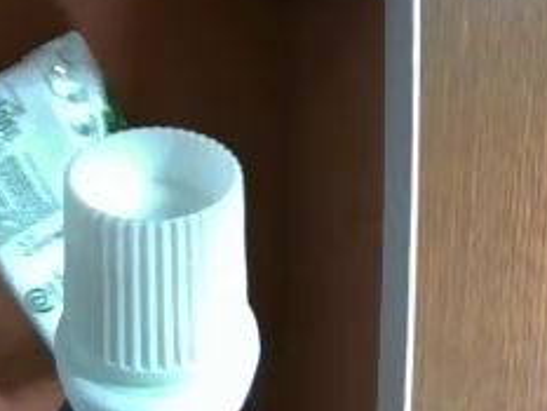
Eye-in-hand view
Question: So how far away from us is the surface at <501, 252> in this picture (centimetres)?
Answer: 27.5

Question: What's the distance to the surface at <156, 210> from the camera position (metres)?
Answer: 0.067

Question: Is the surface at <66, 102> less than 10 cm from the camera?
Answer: no

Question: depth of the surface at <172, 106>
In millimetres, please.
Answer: 233

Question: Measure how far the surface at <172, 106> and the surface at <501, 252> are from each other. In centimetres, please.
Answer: 12.5

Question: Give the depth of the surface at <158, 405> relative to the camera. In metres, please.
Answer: 0.071

